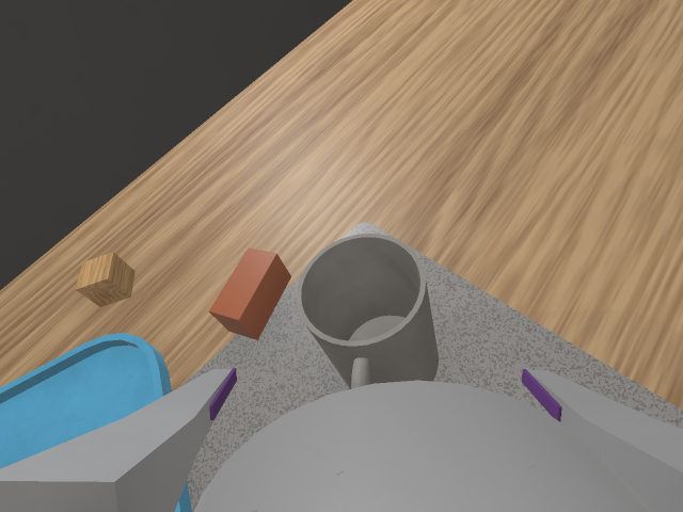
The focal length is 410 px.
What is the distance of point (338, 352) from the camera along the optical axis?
0.756 ft

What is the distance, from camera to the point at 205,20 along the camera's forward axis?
608 millimetres

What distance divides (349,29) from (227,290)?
0.54m

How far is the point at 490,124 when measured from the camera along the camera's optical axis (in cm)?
45.6

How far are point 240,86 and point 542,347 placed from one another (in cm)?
62.2

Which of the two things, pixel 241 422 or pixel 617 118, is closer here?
pixel 241 422

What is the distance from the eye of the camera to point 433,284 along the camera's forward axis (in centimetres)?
35.3

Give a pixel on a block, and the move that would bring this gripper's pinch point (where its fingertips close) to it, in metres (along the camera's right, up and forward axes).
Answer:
(251, 293), offset (-0.090, 0.010, 0.202)

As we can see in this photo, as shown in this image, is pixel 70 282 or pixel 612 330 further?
pixel 70 282

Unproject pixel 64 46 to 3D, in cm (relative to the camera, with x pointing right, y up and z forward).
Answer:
(-33.5, 25.4, 49.3)

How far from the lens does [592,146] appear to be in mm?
400

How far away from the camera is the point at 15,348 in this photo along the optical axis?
1.429 feet

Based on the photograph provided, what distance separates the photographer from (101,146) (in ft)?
1.86

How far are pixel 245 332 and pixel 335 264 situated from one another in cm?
13.0

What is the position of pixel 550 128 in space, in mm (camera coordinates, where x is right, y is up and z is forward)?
(220, 134, 429)

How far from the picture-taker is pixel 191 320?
1.303ft

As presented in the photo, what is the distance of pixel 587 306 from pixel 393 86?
1.240 feet

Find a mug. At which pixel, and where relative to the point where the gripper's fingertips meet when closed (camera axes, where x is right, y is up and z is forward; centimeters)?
(368,306), offset (0.9, 0.2, 18.2)

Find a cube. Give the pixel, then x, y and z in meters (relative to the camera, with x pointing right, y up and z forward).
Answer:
[106,280], at (-0.237, -0.024, 0.410)

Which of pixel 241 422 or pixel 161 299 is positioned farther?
pixel 161 299
